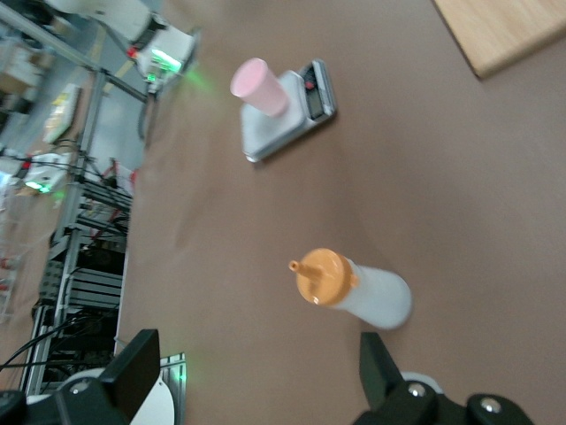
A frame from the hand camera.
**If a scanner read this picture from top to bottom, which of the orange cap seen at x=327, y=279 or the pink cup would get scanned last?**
the orange cap

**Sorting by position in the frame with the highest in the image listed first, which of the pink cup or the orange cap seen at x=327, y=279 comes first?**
the pink cup

